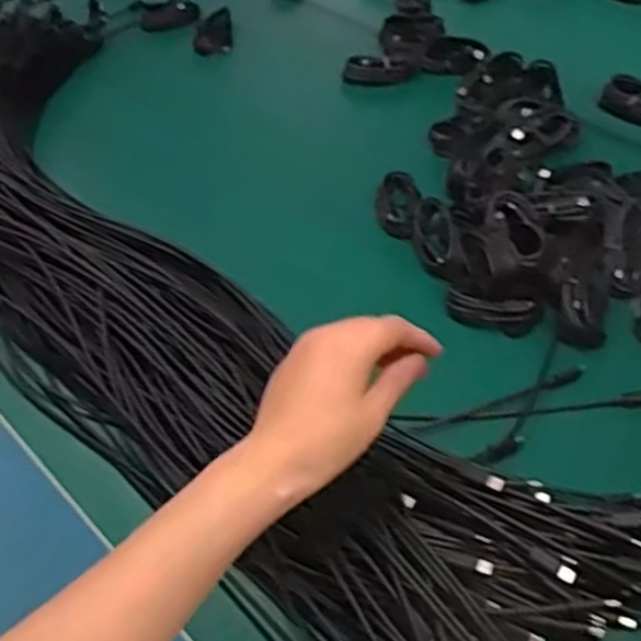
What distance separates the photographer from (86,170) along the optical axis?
0.837 metres

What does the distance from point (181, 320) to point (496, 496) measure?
0.925 ft

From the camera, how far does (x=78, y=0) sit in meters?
1.022

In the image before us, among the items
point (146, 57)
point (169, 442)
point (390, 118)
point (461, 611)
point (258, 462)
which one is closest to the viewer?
point (258, 462)

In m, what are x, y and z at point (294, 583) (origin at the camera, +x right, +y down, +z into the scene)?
(-0.016, 0.159, 0.479)

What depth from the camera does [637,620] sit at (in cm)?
47.2

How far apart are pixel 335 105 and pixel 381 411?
55.5 cm

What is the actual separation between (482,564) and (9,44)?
0.766m

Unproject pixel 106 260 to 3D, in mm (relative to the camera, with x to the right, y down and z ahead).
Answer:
(-176, -48, 673)

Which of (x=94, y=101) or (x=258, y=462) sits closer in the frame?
(x=258, y=462)

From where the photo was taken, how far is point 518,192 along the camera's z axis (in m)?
0.685

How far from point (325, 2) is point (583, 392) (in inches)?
25.90

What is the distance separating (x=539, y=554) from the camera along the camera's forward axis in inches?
18.21

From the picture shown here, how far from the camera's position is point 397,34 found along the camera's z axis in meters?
0.921

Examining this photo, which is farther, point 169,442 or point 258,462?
point 169,442

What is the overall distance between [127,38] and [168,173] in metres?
0.243

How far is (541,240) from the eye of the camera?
64.6 cm

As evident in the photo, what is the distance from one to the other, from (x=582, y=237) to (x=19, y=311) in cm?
46.5

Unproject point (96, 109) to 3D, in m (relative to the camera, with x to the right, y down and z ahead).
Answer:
(-0.245, -0.229, 0.904)

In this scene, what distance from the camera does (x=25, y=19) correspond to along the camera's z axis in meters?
0.967

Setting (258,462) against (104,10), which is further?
(104,10)

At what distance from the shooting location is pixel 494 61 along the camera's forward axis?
863 millimetres

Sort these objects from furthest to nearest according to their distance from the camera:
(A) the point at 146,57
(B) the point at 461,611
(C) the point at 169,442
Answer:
(A) the point at 146,57, (C) the point at 169,442, (B) the point at 461,611
